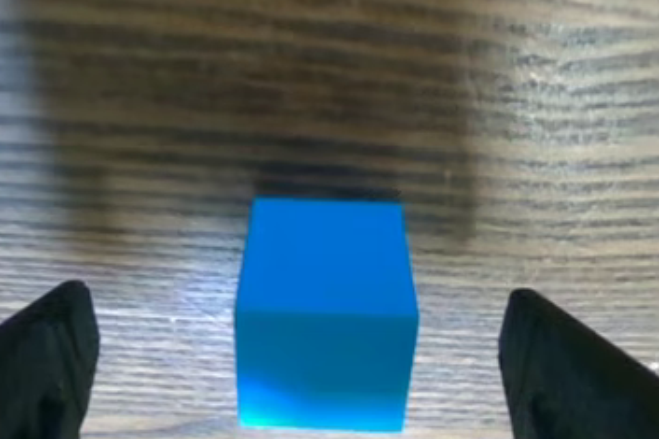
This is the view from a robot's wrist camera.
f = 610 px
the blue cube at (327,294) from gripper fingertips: 16 mm
